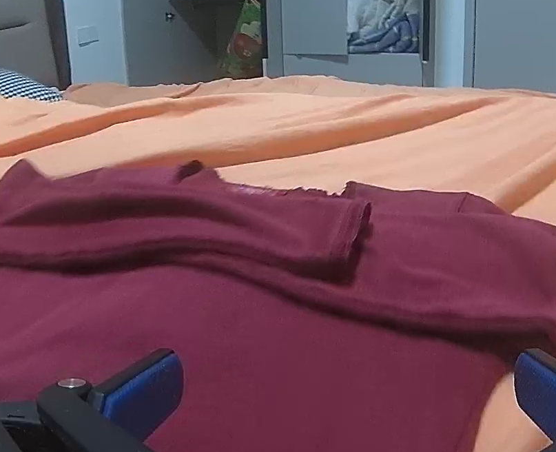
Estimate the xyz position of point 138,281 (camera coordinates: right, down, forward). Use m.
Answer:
(-0.088, 0.034, 0.317)

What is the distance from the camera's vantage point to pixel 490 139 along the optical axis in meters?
0.60

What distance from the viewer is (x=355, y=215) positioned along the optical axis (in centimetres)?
34.0

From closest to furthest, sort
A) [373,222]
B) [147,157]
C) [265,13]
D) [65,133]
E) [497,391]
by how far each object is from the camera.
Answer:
[497,391], [373,222], [147,157], [65,133], [265,13]

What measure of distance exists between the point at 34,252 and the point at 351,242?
23.2cm

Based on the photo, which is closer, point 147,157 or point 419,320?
point 419,320

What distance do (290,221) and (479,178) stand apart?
244 mm

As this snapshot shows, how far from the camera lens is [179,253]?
0.33 meters

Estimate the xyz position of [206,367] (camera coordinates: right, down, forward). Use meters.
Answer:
(-0.036, 0.068, 0.245)

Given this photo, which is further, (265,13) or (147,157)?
(265,13)

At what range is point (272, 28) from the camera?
2646mm

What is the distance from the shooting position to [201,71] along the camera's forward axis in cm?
356.9

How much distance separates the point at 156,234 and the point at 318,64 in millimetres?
2723

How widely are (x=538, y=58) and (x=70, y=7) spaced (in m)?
2.51

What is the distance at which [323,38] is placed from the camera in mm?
2809

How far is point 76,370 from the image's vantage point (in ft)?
0.80

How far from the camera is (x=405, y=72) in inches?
107.34

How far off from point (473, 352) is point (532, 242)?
115 mm

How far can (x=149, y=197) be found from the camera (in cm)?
37.8

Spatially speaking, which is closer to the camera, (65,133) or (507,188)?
(507,188)

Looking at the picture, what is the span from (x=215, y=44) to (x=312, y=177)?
339.6 cm

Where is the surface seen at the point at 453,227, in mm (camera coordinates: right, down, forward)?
(122, 1, 347)

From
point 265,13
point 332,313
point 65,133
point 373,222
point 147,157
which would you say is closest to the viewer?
point 332,313
